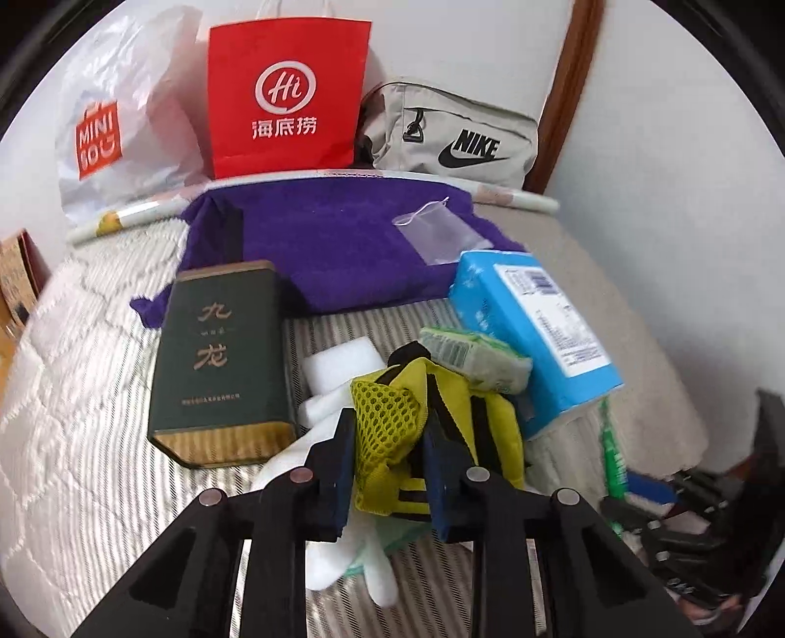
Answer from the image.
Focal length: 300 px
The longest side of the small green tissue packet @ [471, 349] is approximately 71 mm.
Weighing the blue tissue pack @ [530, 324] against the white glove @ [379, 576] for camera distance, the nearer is the white glove.
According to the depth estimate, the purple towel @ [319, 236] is 314 mm from the camera.
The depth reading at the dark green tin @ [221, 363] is 136 mm.
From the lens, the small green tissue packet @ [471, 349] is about 162 mm away.
